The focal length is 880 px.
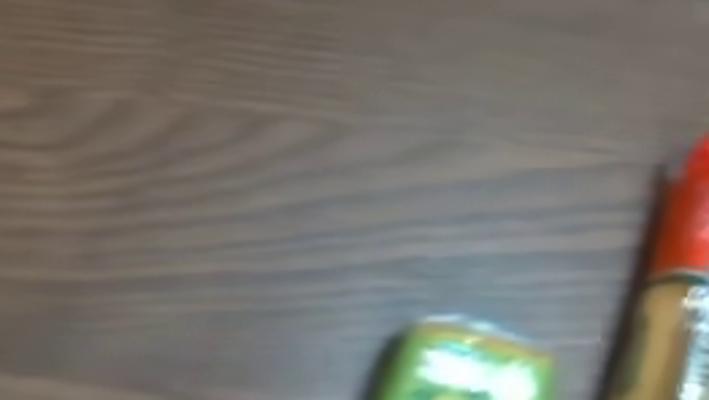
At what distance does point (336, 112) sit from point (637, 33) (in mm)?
146

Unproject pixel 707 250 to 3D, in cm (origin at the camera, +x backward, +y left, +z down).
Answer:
(-34.5, -13.8, 2.0)

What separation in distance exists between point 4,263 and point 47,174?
0.137ft

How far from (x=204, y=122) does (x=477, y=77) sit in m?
0.123

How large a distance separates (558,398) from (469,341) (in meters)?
0.064

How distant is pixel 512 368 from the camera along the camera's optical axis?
32.3 centimetres

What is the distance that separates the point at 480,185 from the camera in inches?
15.32

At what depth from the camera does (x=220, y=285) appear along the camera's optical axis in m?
0.365

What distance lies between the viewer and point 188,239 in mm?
369

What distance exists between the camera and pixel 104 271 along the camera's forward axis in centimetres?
36.2

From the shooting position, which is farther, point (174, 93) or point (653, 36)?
point (653, 36)

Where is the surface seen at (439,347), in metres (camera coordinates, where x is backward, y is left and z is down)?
(-0.326, -0.032, 0.056)

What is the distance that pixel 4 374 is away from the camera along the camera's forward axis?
34.5cm

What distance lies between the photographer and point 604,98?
16.06 inches

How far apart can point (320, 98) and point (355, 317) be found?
99 millimetres

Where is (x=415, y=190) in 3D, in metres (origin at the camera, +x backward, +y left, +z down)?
(-0.386, -0.026, -0.003)

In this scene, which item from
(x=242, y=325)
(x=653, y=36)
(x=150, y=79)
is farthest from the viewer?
(x=653, y=36)

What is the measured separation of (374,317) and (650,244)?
0.418 feet

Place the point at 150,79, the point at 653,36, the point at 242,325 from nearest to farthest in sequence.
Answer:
1. the point at 242,325
2. the point at 150,79
3. the point at 653,36

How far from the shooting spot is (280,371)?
14.02 inches

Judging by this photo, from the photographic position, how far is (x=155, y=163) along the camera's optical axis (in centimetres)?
37.8

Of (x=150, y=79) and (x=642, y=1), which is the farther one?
(x=642, y=1)

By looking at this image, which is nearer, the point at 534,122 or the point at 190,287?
the point at 190,287
